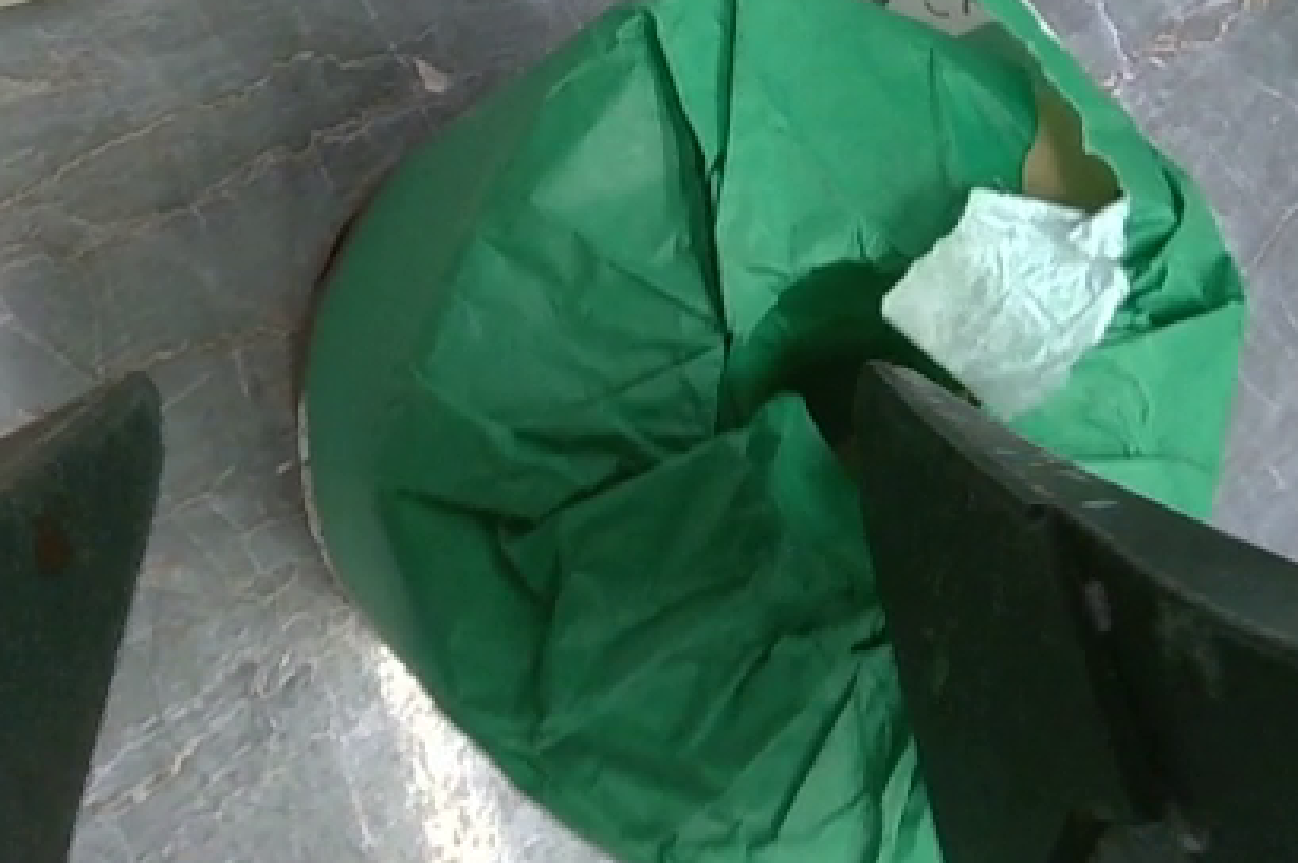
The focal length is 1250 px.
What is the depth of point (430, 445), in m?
0.14
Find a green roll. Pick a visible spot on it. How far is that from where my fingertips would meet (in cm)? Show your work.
Where the fingertips would meet: at (505, 404), depth ≈ 14.9 cm
Green roll: at (582, 499), depth ≈ 13.9 cm
Forward = object depth − fingertip depth = 13.9 − 14.9 = -1.0 cm
Right of the fingertips ≈ 0.9 cm
Down from the fingertips ≈ 0.9 cm
Distance = √(forward² + right² + down²) = √((-1.0)² + 0.9² + 0.9²) = 1.6 cm
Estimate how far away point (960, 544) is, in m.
0.11
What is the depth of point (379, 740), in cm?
24.1
